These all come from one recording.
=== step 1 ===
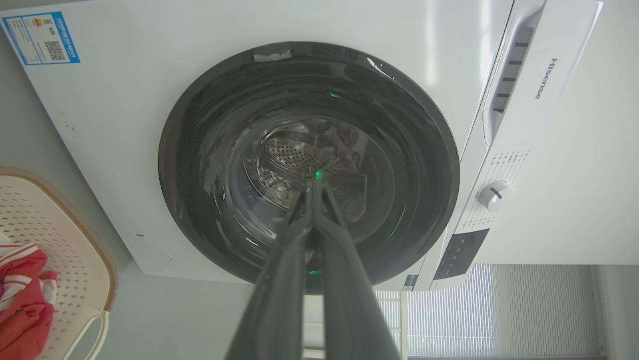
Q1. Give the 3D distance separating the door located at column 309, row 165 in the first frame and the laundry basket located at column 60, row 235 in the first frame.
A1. 42.1 cm

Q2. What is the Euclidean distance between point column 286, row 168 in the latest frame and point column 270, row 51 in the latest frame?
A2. 23.8 cm

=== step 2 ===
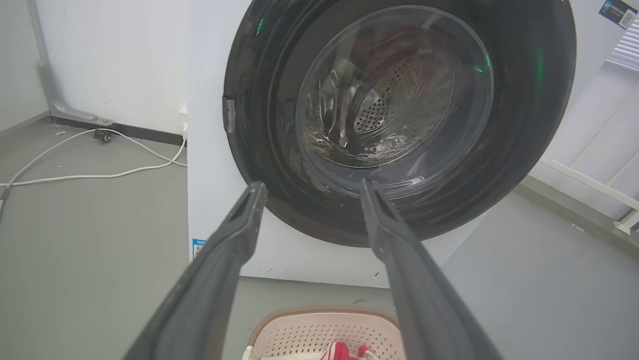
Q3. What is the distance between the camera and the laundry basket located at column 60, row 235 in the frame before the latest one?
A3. 36.0 cm

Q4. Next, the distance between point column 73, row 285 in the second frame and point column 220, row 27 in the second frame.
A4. 64.6 cm

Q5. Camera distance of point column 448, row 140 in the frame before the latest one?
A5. 35.6 cm

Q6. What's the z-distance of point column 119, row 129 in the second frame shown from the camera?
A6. 101.5 cm

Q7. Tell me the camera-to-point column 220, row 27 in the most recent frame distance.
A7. 30.6 cm

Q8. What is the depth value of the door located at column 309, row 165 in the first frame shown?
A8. 48.8 cm

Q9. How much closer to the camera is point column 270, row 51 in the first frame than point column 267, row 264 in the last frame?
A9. 27.8 cm

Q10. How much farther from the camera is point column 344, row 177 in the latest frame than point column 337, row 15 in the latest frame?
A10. 17.5 cm

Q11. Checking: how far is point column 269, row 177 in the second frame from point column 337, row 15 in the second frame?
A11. 25.0 cm

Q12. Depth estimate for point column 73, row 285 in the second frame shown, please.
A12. 51.6 cm

